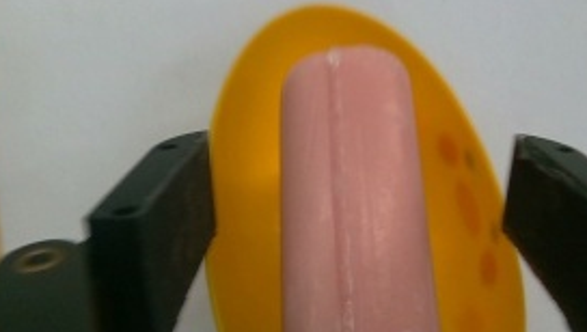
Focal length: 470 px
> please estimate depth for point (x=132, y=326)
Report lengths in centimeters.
7.5
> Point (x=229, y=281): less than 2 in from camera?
nope
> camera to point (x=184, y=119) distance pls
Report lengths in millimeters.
186
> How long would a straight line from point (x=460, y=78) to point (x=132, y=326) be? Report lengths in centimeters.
16.0
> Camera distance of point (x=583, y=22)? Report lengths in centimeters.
19.8
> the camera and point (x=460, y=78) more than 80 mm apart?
yep
